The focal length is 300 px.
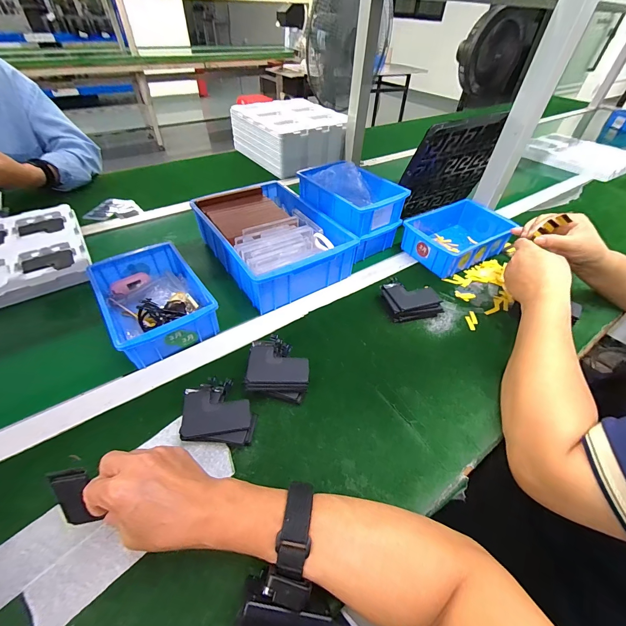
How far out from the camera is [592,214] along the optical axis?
80.1 cm

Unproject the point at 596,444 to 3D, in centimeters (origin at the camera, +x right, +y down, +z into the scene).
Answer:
(27.1, 12.6, 28.7)

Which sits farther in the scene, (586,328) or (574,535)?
(586,328)

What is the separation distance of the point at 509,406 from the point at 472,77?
1.729 meters

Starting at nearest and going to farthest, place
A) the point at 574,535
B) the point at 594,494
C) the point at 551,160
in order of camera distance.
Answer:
the point at 594,494 → the point at 574,535 → the point at 551,160

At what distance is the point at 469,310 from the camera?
1.684 ft

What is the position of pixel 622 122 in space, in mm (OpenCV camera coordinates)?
(1457, -896, 1414)

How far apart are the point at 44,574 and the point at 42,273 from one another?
0.448 metres

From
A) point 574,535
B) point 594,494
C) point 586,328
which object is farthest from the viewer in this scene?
point 586,328

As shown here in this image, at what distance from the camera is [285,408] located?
15.00 inches

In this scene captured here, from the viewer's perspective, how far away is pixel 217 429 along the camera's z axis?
1.096 feet

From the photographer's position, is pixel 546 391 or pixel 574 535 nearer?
pixel 546 391

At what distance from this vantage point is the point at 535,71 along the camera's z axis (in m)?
0.495

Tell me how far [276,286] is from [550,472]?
0.394m

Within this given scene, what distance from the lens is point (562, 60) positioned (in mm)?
466

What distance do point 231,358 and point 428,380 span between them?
28.0 cm

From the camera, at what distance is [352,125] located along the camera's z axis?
2.801 ft

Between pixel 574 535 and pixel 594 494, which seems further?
pixel 574 535

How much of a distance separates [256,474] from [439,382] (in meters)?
0.264

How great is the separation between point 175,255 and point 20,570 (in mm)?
420

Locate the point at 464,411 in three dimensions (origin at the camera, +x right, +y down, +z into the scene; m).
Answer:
(0.193, 0.126, 0.384)

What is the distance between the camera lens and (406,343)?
17.95 inches

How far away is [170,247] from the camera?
52.2 centimetres
